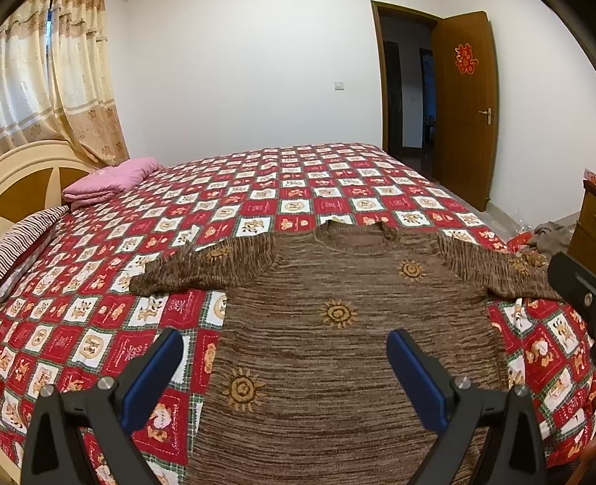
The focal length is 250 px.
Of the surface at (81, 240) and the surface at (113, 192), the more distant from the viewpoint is the surface at (113, 192).
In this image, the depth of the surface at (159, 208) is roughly 75.9 cm.
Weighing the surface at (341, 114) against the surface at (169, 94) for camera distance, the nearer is the surface at (169, 94).
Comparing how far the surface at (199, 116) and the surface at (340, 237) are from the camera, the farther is the surface at (199, 116).
